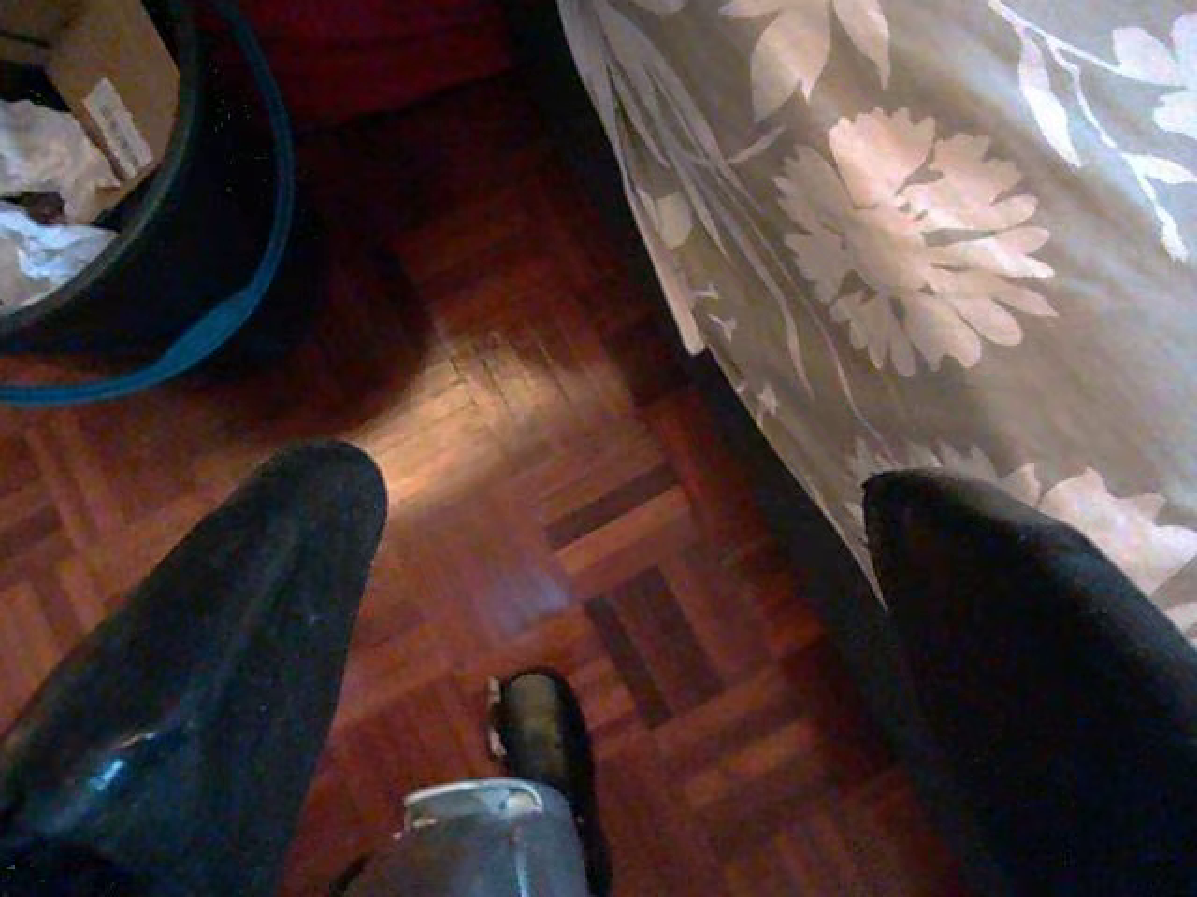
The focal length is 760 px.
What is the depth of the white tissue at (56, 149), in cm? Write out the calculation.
True span ≈ 6.1 cm
Edges: (41, 190), (70, 114)
Apparent span = √((70 − 41)² + (190 − 114)²) = 81 px
Distance from the camera = focal length × true span / apparent span = 760 × 6.1 / 81 = 57.2 cm
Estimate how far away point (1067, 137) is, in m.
0.252
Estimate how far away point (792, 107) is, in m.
0.296
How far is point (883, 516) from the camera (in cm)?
10.0
